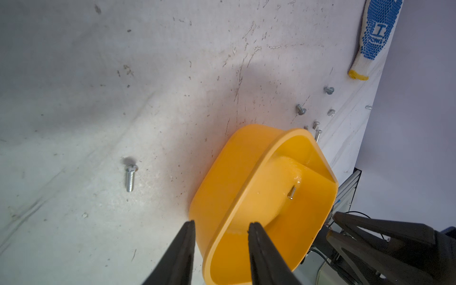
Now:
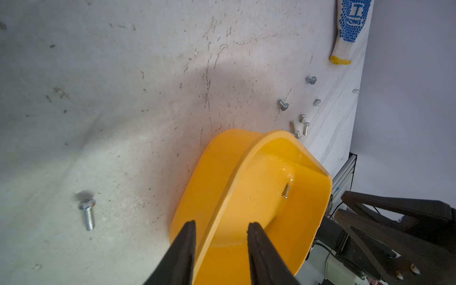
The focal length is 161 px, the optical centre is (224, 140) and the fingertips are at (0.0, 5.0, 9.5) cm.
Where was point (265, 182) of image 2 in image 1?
[274, 180]
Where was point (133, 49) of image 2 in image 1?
[186, 41]
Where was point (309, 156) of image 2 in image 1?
[323, 159]
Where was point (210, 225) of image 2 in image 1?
[231, 209]
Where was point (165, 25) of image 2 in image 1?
[215, 24]
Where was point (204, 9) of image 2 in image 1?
[247, 14]
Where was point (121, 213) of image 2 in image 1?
[154, 183]
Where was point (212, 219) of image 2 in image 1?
[233, 203]
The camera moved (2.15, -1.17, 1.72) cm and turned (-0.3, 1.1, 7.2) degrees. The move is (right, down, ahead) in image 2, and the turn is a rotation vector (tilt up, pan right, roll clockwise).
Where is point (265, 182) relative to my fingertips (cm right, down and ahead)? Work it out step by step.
Same point in image 1: (274, 180)
Lens distortion: small
With the camera's turn undone = (274, 180) rotated by (0.3, -1.1, -7.2) degrees = (275, 173)
Disparity in x = 275 - 265 = 10 px
Pixels from centre = 275 - 224 = 51 px
Depth = (focal length * move right - pixels from centre * move ahead) / disparity = (161 * 2.15 - 51 * 1.72) / 10 = (346.15 - 87.72) / 10 = 258.43 / 10 = 25.8 cm
Right of the camera ~ 6.6 cm
Down from the camera ~ 6.3 cm
Offset = (right, down, depth) - fingertips = (6.6, 6.3, 25.8) - (0.0, 5.0, 9.5) = (6.6, 1.3, 16.3) cm
Between the fingers? no
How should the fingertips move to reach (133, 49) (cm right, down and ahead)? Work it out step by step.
Same point in image 1: (186, 41)
Lens distortion: small
With the camera's turn undone = (186, 41) rotated by (0.3, -1.1, -7.2) degrees = (170, 45)
Disparity in x = 170 - 133 = 37 px
Pixels from centre = 170 - 224 = -54 px
Depth = (focal length * move right - pixels from centre * move ahead) / disparity = (161 * 2.15 - (-54) * 1.72) / 37 = (346.15 - (-92.88)) / 37 = 439.03 / 37 = 11.9 cm
Right of the camera ~ -6.7 cm
Down from the camera ~ -6.3 cm
Offset = (right, down, depth) - fingertips = (-6.7, -6.3, 11.9) - (0.0, 5.0, 9.5) = (-6.7, -11.3, 2.4) cm
Between the fingers? no
